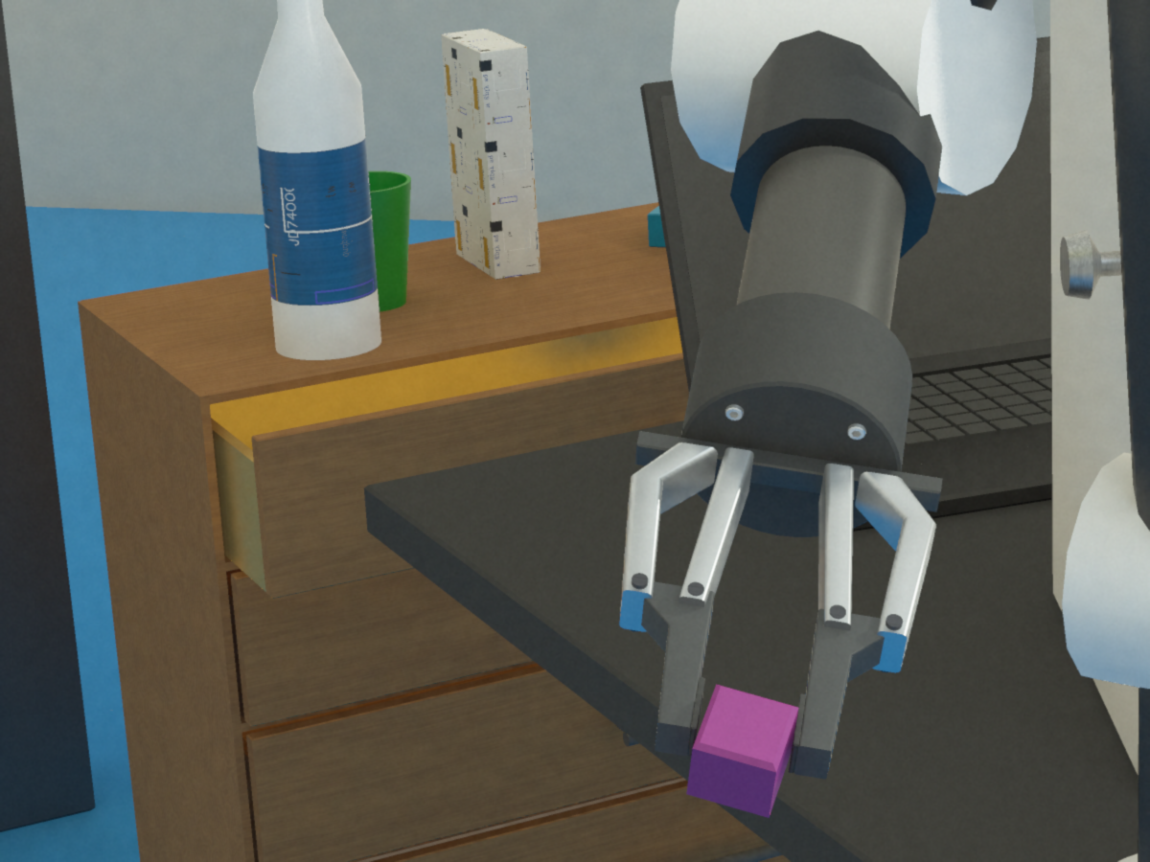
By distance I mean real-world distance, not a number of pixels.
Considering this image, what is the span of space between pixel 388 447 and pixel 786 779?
769mm

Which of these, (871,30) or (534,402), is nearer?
(871,30)

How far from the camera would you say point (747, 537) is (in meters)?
1.55

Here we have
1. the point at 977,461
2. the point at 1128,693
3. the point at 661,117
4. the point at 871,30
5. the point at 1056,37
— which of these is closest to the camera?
the point at 871,30

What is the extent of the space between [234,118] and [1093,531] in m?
4.17

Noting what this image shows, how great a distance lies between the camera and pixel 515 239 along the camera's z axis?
226.4 cm

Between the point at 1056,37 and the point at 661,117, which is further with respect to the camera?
the point at 661,117

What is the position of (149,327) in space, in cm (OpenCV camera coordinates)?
(-31.6, -7.7, 219.5)

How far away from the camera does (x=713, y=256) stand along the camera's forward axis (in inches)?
68.63

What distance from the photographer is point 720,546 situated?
794mm

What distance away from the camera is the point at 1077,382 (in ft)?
4.40

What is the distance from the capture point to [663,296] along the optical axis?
2.20m

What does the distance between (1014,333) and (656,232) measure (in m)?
0.59

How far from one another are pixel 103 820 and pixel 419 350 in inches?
36.07

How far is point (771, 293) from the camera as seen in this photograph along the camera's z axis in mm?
848

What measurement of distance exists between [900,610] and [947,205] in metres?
1.03

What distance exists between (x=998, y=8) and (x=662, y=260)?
1362 millimetres

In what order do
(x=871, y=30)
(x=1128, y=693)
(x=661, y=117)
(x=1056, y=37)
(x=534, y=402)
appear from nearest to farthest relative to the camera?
(x=871, y=30), (x=1128, y=693), (x=1056, y=37), (x=661, y=117), (x=534, y=402)

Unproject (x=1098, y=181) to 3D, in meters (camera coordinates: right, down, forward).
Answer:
(0.223, -0.106, 1.259)

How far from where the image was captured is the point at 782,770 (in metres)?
0.76

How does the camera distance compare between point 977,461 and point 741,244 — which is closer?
point 977,461

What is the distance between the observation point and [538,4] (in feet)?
15.83

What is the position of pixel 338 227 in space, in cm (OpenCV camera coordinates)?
(-16.5, -14.2, 206.3)
